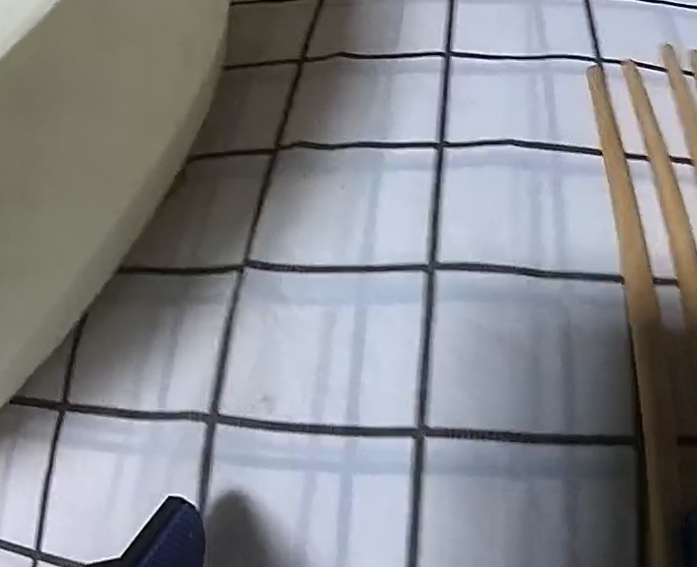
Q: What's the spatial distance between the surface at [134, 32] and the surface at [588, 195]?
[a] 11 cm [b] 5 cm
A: a
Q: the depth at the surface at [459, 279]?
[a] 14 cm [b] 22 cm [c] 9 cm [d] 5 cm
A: a
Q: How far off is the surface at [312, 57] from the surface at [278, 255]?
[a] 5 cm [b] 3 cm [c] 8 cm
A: c
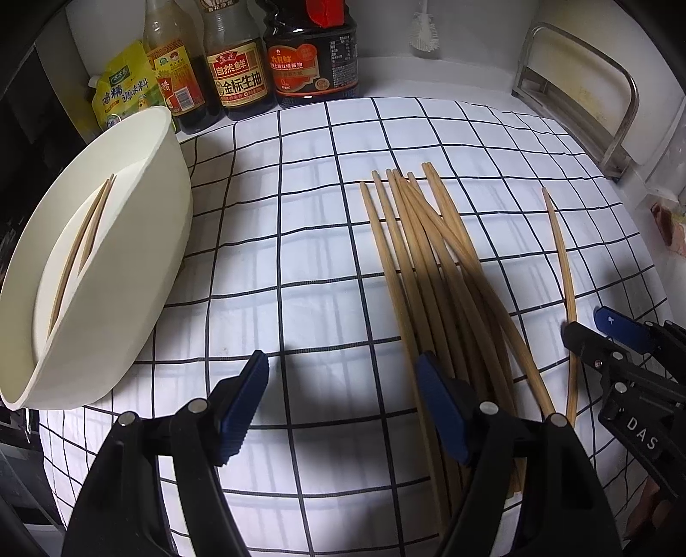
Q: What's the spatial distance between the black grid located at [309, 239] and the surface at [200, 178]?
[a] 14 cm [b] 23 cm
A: a
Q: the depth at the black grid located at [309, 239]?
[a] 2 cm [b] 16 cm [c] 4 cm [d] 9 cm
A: b
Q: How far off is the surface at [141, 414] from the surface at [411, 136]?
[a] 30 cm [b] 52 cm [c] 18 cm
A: a
